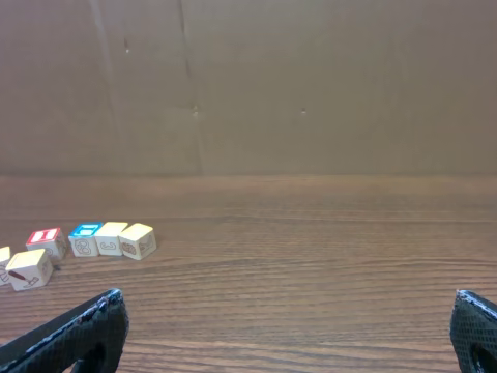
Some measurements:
How far does the hand have to reach forward to get level with the pale cube seen at (47, 238)?
[A] 15.6 centimeters
[B] 26.3 centimeters
[C] 44.3 centimeters
[D] 9.3 centimeters
Answer:
[B] 26.3 centimeters
what's the side-to-side gap from the fingers to the whitish block seen at (28, 267)
[A] right 28.0 centimeters
[B] left 28.0 centimeters
Answer:
[B] left 28.0 centimeters
Align with the plain whitish cube seen at (137, 238): left or right?
[A] left
[B] right
Answer:
[A] left
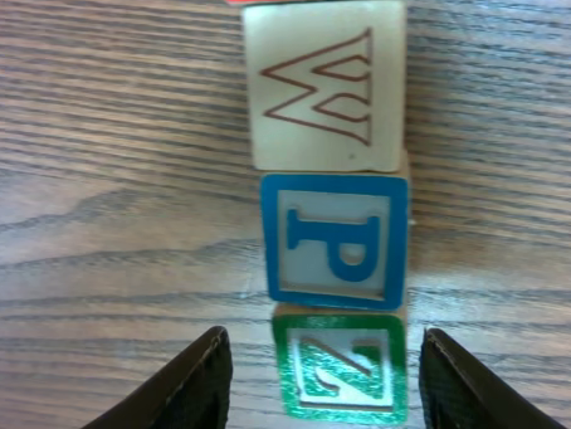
How far does the hand have to reach forward to get level with the whitish block seen at (325, 47)?
Answer:
0.6 centimeters
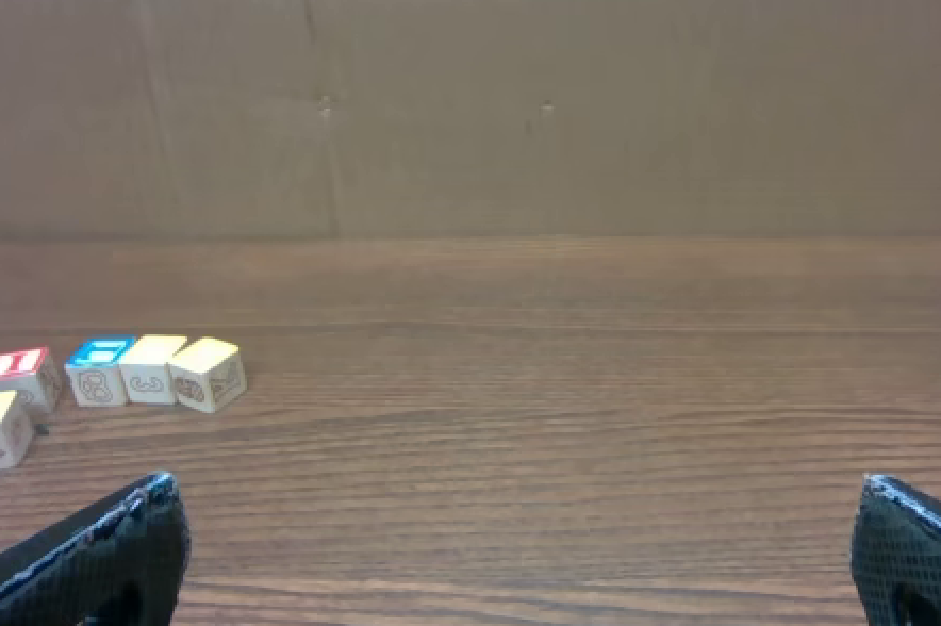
How far does the hand have to reach forward to get level with the pale cube seen at (22, 371)?
[A] 114.1 centimeters
[B] 42.7 centimeters
[C] 26.1 centimeters
[D] 69.8 centimeters
Answer:
[C] 26.1 centimeters
